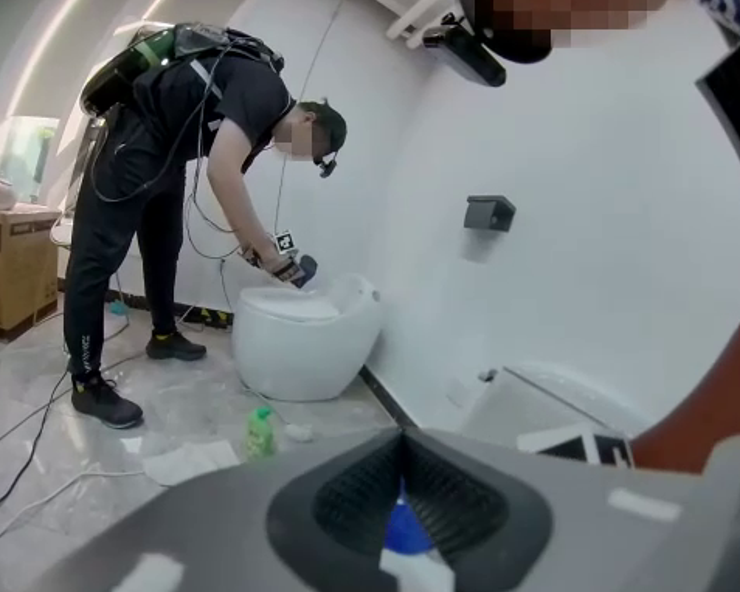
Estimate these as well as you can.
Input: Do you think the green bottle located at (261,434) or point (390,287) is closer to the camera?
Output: the green bottle located at (261,434)
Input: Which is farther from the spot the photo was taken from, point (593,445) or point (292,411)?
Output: point (292,411)
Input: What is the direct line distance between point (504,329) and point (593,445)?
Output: 0.761m
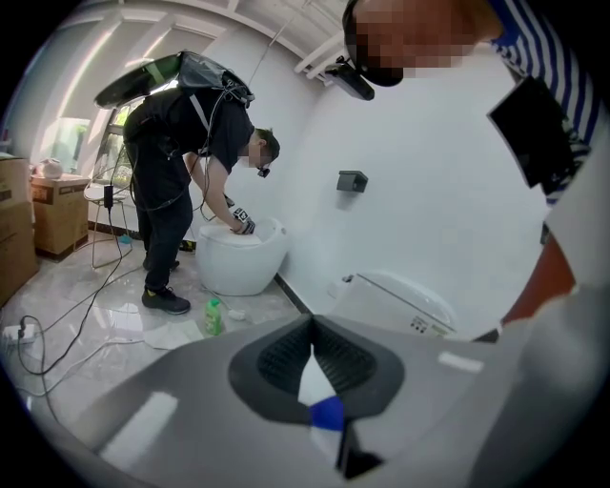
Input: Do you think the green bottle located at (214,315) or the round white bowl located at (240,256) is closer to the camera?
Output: the green bottle
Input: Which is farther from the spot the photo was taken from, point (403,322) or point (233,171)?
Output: point (233,171)
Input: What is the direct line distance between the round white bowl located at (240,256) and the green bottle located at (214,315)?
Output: 0.407m
